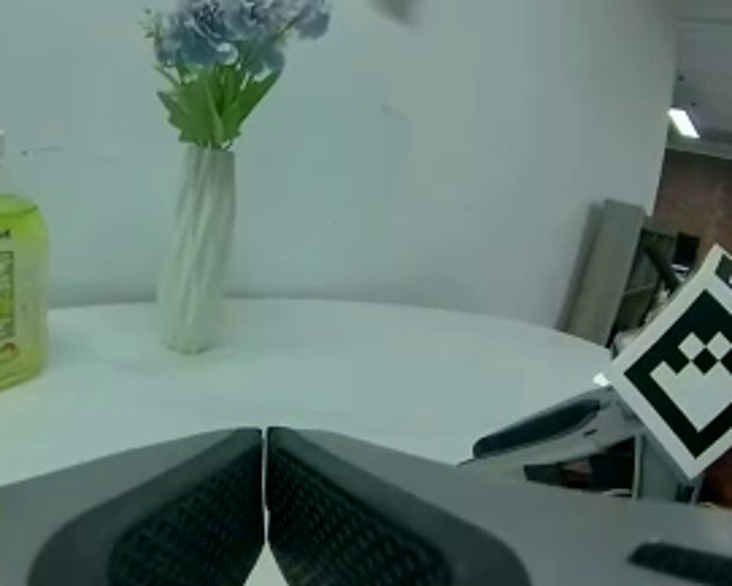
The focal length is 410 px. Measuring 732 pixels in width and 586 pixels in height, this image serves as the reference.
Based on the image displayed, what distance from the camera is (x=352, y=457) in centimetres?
9.6

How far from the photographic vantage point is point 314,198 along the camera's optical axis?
60.9 cm

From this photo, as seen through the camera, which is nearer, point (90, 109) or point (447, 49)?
point (90, 109)

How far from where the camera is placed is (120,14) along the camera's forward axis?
342mm

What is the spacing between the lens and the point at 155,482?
0.075 m

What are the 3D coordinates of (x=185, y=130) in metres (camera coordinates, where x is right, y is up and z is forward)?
(-0.171, 0.156, 0.346)

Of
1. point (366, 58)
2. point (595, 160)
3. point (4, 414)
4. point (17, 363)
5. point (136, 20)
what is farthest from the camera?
point (595, 160)

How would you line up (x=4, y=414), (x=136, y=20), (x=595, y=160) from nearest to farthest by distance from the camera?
(x=4, y=414), (x=136, y=20), (x=595, y=160)

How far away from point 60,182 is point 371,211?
48.0 centimetres

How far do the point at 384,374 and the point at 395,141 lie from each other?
1.306 feet

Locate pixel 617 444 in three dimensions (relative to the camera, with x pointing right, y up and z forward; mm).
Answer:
(131, -79, 203)

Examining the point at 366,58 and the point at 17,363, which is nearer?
the point at 17,363

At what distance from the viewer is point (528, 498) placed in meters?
0.081

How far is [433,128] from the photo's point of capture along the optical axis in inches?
28.38

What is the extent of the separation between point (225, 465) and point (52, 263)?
0.461 metres

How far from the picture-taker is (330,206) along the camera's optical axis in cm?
63.4

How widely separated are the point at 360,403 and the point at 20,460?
30.2 centimetres

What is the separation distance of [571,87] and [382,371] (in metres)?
0.984

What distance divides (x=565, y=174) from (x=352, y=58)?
79.8 centimetres

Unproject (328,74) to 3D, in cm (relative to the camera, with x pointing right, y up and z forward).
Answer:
(-4.5, 32.0, 54.7)

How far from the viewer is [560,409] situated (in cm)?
27.8

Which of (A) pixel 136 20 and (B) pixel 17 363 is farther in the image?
(A) pixel 136 20

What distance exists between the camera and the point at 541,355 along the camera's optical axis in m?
0.671
